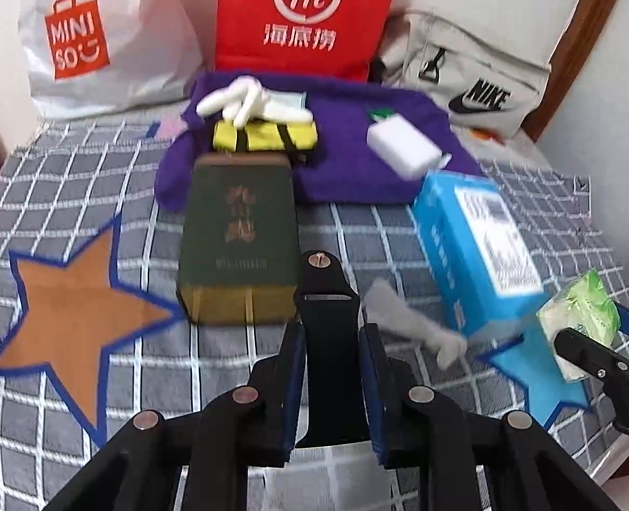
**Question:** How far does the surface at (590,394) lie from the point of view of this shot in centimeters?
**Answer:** 23.7 centimeters

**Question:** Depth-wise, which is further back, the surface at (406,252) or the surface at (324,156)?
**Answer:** the surface at (324,156)

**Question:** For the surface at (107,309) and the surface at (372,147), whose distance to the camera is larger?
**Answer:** the surface at (372,147)

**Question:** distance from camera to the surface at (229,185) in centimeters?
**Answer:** 22.7 centimeters

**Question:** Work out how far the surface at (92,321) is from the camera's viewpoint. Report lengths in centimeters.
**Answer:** 20.5 centimeters

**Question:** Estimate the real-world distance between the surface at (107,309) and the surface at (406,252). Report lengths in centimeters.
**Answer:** 26.8 centimeters

